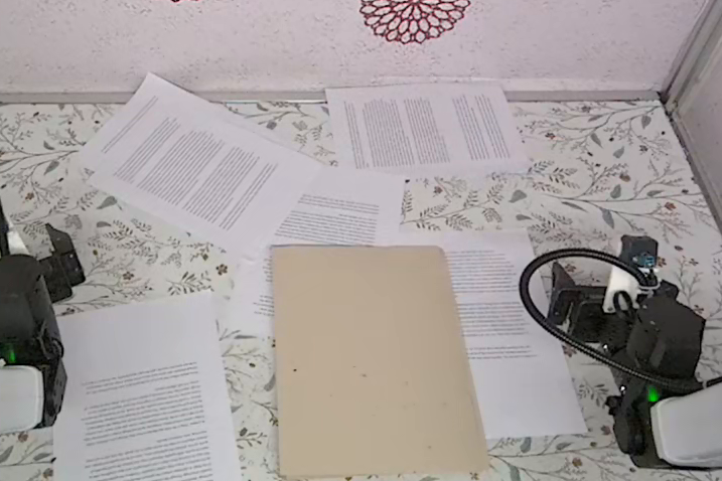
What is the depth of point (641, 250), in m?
0.803
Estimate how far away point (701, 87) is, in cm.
122.8
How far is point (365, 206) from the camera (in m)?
1.098
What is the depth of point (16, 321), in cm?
71.4
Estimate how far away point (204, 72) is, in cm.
125.0
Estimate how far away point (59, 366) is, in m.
0.740
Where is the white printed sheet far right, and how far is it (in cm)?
(451, 131), 119.4 cm
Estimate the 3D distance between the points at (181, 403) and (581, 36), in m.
0.831
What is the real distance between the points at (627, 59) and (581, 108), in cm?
11.2
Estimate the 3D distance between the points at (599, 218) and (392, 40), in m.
0.417
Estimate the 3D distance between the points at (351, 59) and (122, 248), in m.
0.483
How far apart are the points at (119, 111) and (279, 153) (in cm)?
27.8
